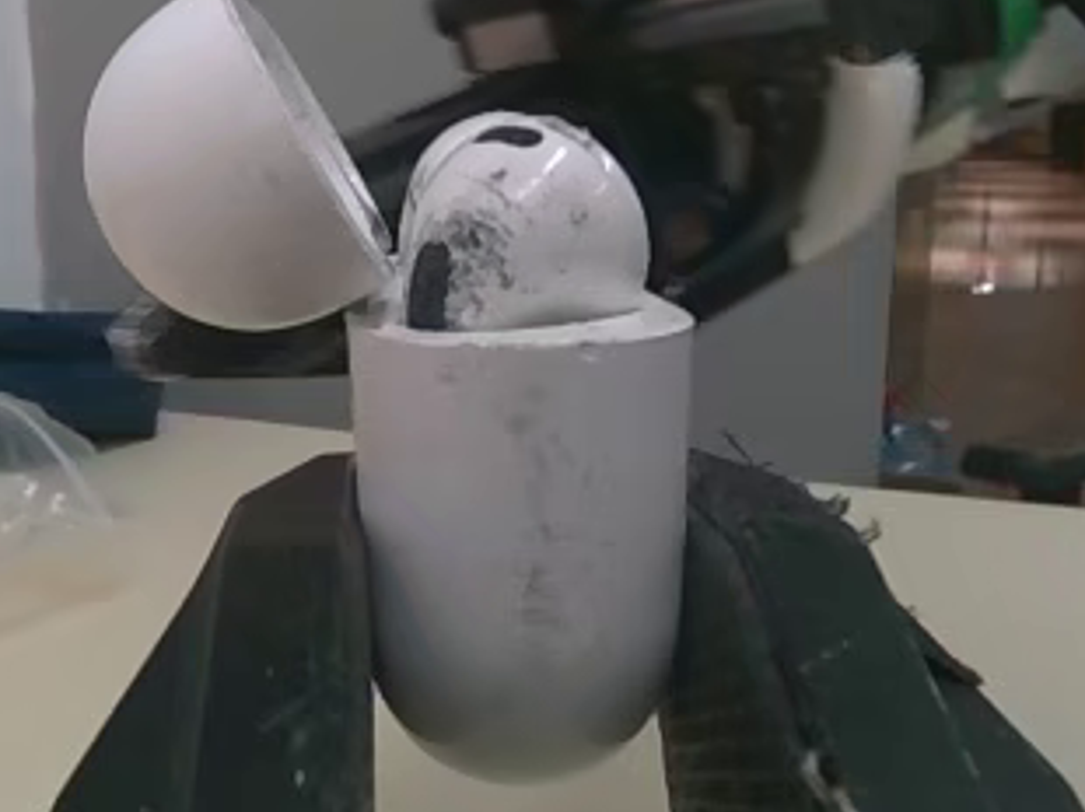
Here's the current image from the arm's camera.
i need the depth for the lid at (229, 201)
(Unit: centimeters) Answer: 9.0 centimeters.
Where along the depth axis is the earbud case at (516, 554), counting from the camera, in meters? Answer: 0.078 meters.
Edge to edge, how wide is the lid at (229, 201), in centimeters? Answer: 1.7 centimeters.
